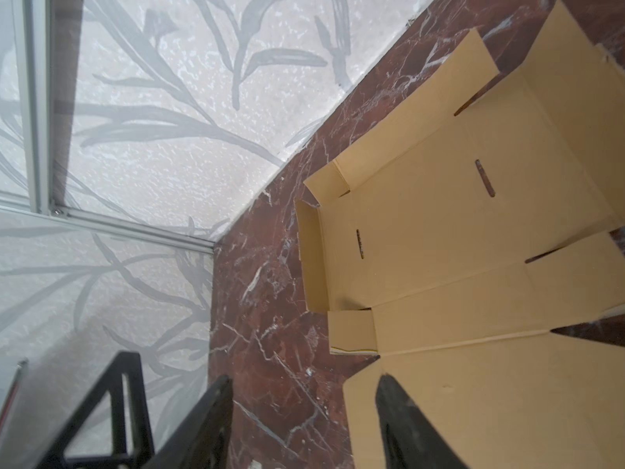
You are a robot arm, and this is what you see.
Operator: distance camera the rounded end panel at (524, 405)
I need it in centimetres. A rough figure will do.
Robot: 19 cm
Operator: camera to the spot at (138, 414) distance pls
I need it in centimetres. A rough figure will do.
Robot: 17 cm
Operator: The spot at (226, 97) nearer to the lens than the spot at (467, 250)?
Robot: no
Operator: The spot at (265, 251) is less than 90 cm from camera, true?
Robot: yes
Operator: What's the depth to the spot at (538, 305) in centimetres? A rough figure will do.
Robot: 20 cm
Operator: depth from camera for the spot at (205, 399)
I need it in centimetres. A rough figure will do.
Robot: 8 cm
